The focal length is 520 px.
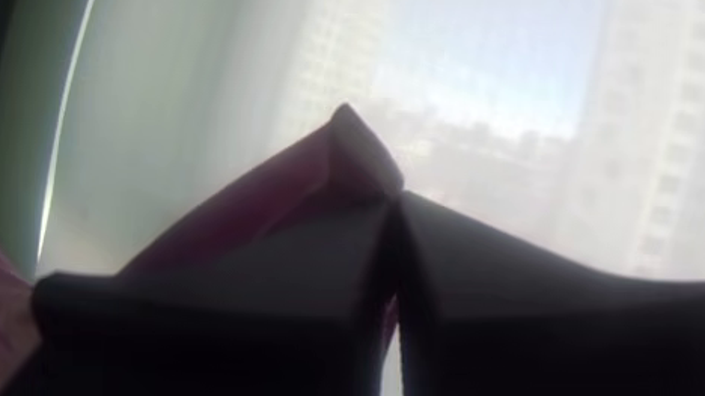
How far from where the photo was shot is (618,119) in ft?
2.173

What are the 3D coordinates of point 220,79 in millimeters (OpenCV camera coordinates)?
(-266, -229, 994)

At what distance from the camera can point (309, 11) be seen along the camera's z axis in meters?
0.891

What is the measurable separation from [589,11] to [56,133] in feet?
4.420

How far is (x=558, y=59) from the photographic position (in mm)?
696

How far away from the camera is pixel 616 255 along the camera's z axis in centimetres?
67.5

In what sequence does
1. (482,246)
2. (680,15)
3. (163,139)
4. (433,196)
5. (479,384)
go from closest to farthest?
(479,384) < (482,246) < (680,15) < (433,196) < (163,139)

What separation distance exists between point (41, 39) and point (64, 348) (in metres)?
1.675

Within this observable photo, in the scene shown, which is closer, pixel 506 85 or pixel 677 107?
pixel 677 107

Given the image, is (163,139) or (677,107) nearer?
(677,107)

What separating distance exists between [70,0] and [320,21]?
35.32 inches

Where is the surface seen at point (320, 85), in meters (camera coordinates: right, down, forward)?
(-0.057, -0.196, 0.888)

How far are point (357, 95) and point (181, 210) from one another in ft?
1.536

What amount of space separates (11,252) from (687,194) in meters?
1.817

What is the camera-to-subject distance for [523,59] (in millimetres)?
720

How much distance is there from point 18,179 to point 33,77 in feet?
1.078

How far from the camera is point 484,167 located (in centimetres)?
76.1

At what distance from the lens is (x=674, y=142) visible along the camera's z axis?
62.5 centimetres

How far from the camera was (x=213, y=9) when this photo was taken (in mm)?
1000

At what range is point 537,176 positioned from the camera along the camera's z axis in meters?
0.725

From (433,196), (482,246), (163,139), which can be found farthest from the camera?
(163,139)

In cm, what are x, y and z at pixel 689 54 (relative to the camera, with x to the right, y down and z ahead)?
(47.8, -17.9, 60.3)

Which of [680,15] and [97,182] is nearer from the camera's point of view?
[680,15]
